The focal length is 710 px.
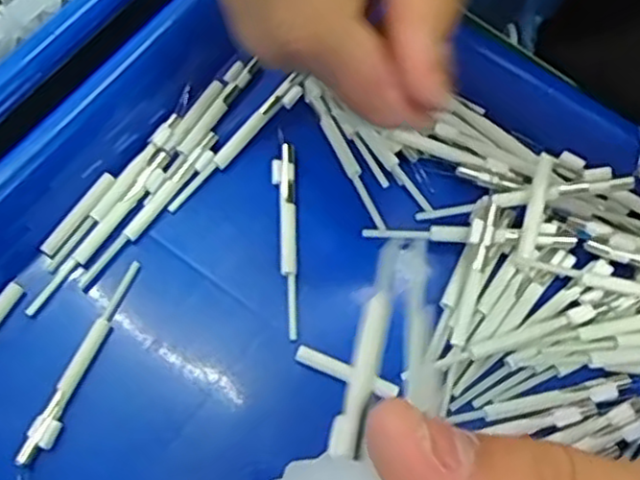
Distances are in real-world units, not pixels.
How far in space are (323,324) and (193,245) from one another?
0.172ft

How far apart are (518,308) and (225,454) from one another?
0.342ft

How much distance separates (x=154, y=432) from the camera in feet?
0.717

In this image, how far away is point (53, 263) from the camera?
0.236 metres

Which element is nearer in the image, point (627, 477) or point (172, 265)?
point (627, 477)

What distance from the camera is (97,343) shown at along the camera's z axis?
22.6 centimetres

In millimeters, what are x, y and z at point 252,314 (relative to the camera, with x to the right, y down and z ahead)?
(-22, 24, 233)

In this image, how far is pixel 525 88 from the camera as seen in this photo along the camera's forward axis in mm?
249

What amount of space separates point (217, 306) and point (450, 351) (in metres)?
0.077

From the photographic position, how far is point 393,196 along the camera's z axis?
250 millimetres

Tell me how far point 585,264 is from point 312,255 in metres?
0.092

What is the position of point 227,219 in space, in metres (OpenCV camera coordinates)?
(-0.032, -0.007, 0.247)

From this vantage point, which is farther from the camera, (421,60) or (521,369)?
(521,369)

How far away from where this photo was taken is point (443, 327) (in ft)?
0.753

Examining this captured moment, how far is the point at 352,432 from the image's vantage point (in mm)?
119

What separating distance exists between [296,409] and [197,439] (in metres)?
0.032

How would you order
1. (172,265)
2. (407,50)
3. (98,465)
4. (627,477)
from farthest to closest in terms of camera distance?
(172,265) → (98,465) → (407,50) → (627,477)

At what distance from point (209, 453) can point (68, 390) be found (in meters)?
0.048

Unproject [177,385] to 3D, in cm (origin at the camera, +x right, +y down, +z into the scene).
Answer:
(-4.5, 4.6, 22.4)

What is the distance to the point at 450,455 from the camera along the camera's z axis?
4.08 inches

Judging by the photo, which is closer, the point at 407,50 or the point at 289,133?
the point at 407,50

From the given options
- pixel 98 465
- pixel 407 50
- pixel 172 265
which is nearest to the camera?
pixel 407 50

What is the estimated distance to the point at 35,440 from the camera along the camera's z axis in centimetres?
21.2
